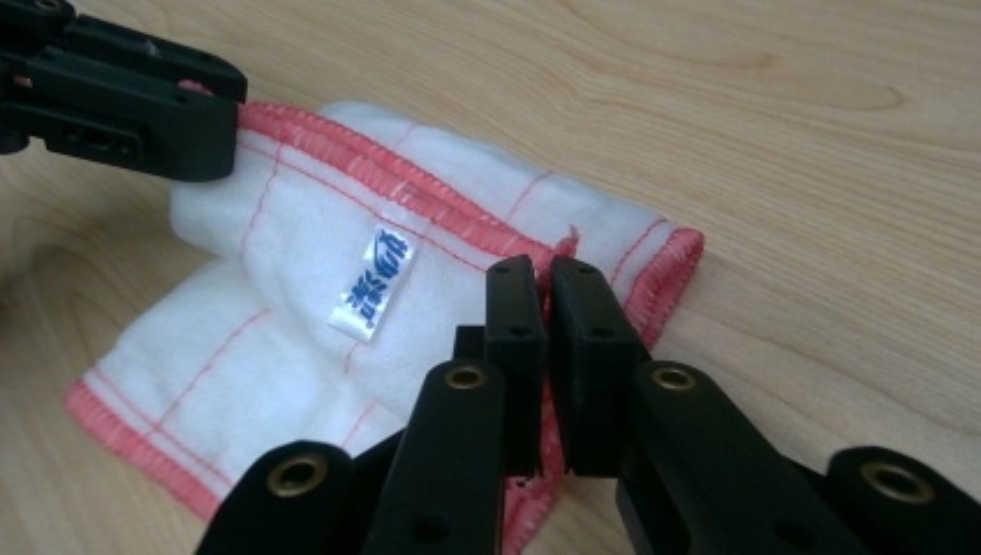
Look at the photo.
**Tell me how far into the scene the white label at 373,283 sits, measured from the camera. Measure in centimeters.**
~12.7 cm

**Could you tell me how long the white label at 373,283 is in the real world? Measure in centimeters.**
~2.8 cm

